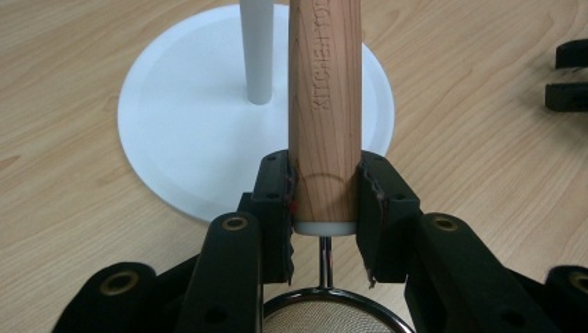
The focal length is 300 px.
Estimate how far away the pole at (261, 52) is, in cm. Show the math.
Real size ≈ 1.8 cm
Endpoints: (244, 52), (272, 52)
Size in pixels = 272 − 244 = 28 px
Depth = focal length × real size / size in pixels = 300 × 1.8 / 28 = 19.3 cm
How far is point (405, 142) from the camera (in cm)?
23.7
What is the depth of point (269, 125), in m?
0.226
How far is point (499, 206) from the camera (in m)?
0.219
